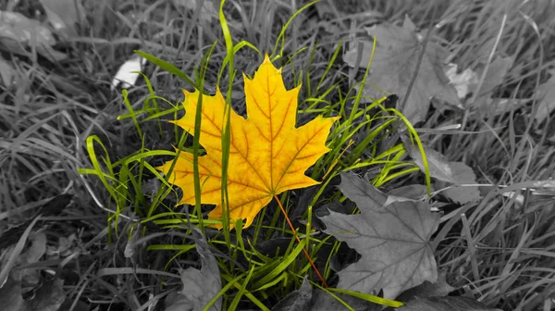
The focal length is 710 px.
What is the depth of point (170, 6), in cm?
72.5
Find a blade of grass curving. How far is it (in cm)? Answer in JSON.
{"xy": [198, 141], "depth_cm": 46.6}
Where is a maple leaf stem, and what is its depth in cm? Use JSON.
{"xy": [299, 242], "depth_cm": 54.0}
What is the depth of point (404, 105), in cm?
61.8
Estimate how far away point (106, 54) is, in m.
0.698
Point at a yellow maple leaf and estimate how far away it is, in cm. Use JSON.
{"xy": [250, 147], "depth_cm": 51.4}
